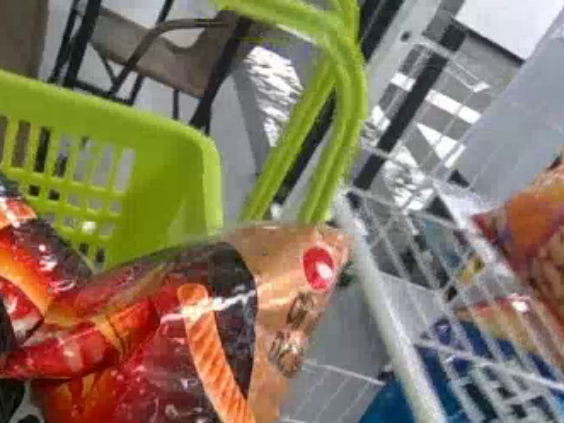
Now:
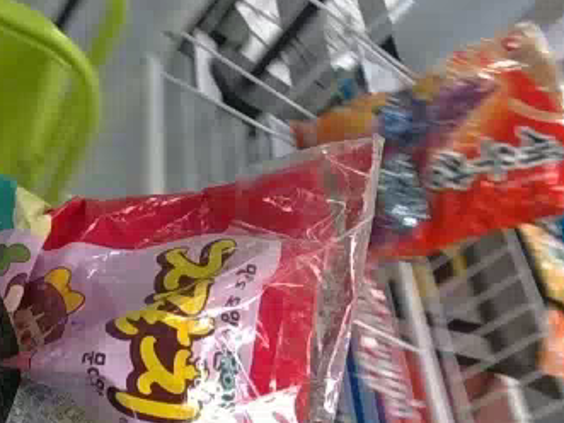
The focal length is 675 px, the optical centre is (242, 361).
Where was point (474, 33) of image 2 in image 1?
[544, 149]
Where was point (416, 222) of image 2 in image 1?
out of view
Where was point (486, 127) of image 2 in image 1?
out of view
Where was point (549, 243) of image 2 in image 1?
out of view
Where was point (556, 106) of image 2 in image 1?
out of view
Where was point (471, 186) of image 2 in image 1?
out of view
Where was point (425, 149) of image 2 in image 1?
out of view
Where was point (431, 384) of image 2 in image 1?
out of view
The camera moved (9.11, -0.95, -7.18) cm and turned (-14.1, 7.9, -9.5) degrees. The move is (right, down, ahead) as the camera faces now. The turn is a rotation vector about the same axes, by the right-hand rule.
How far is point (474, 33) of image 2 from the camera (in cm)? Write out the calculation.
Same point in image 1: (544, 149)
Lens distortion: small
With the camera's turn undone = (544, 149) rotated by (14.1, -7.9, 9.5) degrees = (509, 17)
Shift in x = 509 - 474 = 35 px
Pixels from centre = 509 - 242 = 267 px
Depth = (focal length × move right - pixels from centre × move ahead) / shift = (675 × 9.11 - 267 × (-7.18)) / 35 = (6149.25 - (-1917.06)) / 35 = 8066.31 / 35 = 230.5 cm
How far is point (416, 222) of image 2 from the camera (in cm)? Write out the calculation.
Same point in image 1: out of view, so can't triangulate
Estimated depth ≈ 48.9 cm
